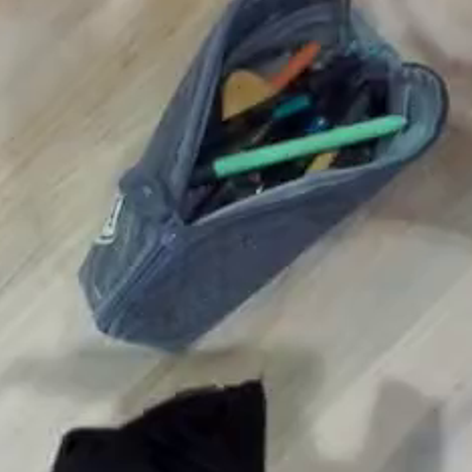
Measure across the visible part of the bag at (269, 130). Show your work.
Actual size: about 22.7 cm
Edge pixels: (90, 303), (372, 32)
Apparent size = sqrt((372 - 90)^2 + (303 - 32)^2) = 391 px
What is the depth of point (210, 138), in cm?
41.0
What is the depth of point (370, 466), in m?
0.45
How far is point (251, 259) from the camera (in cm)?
39.7
